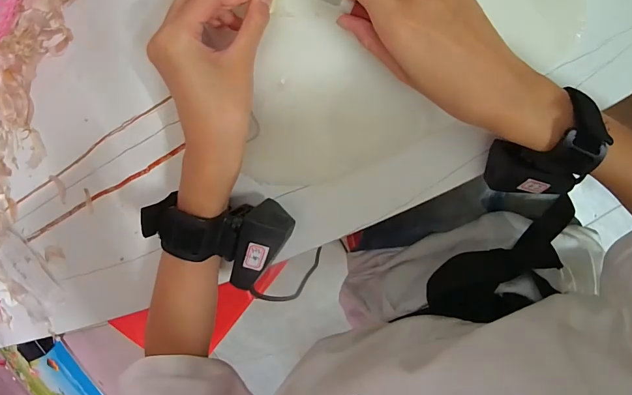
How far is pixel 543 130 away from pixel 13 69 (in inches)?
17.50

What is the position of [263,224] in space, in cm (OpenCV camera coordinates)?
(-3.5, 1.9, 27.2)

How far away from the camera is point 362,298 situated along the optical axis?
0.452 metres

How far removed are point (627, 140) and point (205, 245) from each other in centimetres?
30.4

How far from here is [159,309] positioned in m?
0.307

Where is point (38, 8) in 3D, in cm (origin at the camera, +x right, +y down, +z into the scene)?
(-24.9, -16.1, 26.3)

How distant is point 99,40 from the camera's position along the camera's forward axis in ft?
0.917

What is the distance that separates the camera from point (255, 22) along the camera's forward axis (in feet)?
0.774

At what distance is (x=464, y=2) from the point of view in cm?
20.1

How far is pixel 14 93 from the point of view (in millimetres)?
297

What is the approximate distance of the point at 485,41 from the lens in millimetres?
198

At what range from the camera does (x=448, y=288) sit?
346 mm

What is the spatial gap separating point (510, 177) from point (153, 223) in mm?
248

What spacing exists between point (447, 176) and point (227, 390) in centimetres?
25.2

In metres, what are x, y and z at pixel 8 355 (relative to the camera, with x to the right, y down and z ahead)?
(-0.911, 0.512, 0.870)

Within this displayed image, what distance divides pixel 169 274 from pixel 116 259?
96 millimetres

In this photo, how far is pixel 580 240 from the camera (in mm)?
408

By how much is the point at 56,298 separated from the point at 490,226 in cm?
48.2
